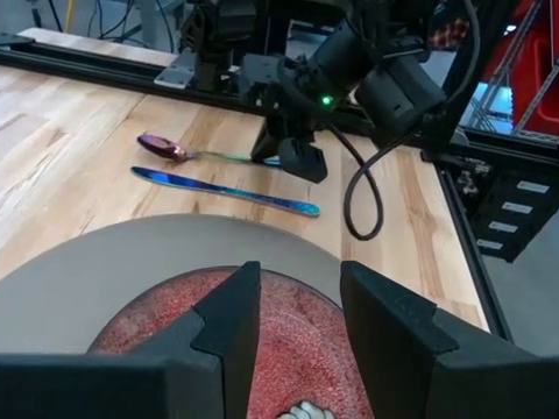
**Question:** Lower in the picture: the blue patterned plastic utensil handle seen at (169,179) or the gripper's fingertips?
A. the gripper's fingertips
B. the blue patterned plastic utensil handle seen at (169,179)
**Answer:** A

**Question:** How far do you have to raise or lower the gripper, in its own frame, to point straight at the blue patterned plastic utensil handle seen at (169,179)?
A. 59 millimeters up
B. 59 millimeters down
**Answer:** B

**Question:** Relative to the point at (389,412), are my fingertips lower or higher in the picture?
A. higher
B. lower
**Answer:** A

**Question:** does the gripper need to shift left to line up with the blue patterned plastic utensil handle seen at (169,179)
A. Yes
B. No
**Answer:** A

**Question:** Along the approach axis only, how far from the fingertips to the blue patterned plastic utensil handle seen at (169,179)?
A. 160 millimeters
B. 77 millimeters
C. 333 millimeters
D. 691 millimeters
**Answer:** C

